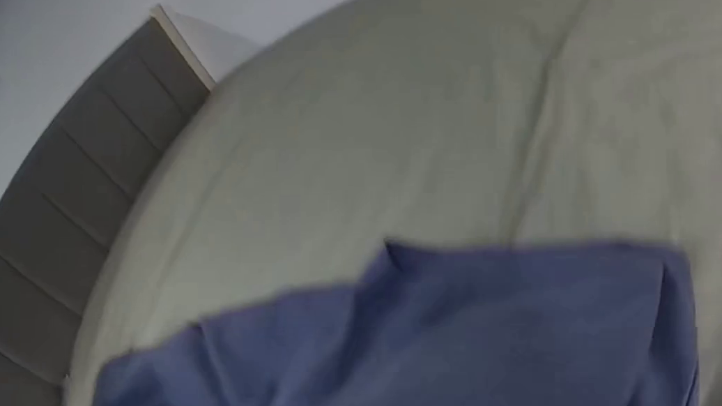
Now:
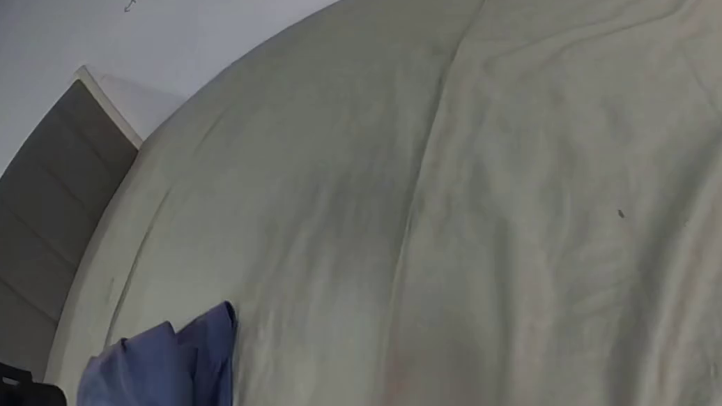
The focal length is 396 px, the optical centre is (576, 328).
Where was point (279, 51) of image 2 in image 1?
[367, 16]
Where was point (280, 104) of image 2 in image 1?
[368, 73]
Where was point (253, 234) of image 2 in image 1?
[333, 208]
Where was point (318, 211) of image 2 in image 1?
[408, 196]
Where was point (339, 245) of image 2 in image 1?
[430, 238]
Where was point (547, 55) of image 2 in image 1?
[657, 65]
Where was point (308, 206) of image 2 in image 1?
[396, 189]
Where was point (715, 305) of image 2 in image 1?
out of view
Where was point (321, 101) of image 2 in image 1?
[413, 76]
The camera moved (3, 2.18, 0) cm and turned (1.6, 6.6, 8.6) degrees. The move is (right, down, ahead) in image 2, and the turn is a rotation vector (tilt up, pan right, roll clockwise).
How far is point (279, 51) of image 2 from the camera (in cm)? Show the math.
In image 1: (367, 16)
Lens distortion: too large to triangulate
Estimated depth ≈ 51.6 cm
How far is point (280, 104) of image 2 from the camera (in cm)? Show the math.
In image 1: (368, 73)
Lens distortion: too large to triangulate
Estimated depth ≈ 37.4 cm
